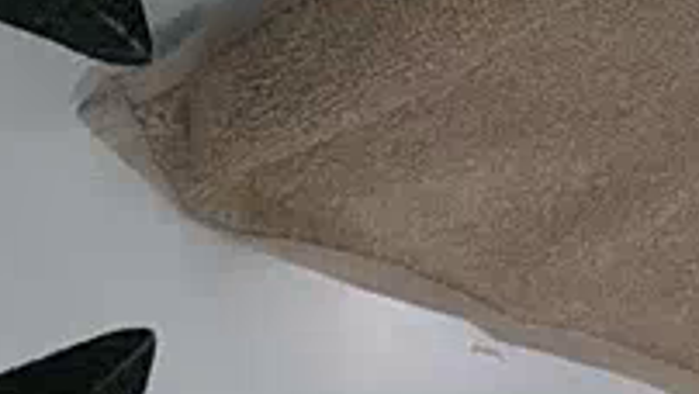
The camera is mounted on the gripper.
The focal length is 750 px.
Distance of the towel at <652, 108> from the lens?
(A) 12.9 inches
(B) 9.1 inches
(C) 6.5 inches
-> B
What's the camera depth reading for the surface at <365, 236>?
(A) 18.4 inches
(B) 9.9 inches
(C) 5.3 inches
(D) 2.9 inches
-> B
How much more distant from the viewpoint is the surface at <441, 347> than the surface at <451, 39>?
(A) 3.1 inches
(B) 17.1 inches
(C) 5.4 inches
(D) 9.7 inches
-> A
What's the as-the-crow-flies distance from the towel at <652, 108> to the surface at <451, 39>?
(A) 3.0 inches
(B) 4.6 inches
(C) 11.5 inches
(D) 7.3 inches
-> A
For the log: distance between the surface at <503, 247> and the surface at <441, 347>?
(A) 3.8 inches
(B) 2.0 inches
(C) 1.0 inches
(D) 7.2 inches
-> B
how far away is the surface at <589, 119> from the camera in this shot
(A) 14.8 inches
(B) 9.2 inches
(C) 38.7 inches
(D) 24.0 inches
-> B
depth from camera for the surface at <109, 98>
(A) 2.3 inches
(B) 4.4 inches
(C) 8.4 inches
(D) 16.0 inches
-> C
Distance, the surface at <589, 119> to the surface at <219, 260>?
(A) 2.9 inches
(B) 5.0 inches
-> B
